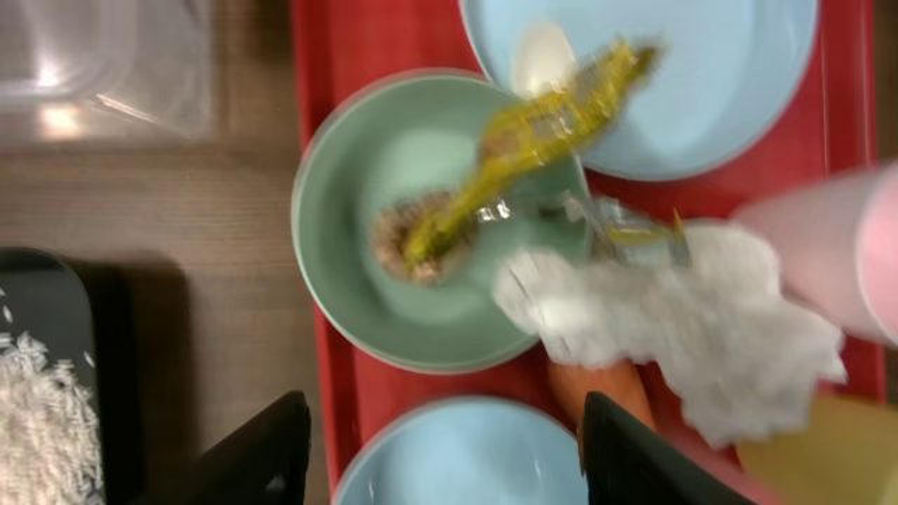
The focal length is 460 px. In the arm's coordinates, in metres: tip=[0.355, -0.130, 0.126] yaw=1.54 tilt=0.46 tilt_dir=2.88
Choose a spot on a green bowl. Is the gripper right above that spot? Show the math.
Green bowl: pixel (394, 146)
Where the gripper would land: (418, 323)
Offset right in the image ~ -0.012 m
Offset up in the image ~ 0.083 m
Image right, in the arm's axes = (cos(yaw), sin(yaw)) = (cos(1.54), sin(1.54)) = (0.031, 1.000)
Image up, in the arm's axes = (-sin(yaw), cos(yaw)) = (-1.000, 0.031)
Move = offset right * image right + offset up * image up = -0.012 * (0.031, 1.000) + 0.083 * (-1.000, 0.031) = (-0.083, -0.009) m
Target = tip + move = (0.355, -0.130) + (-0.083, -0.009) = (0.272, -0.139) m
Distance to move = sqrt((-0.083)**2 + (-0.009)**2) = 0.083 m
Lined up (within 0.02 m)? 0.083 >= 0.02, so no
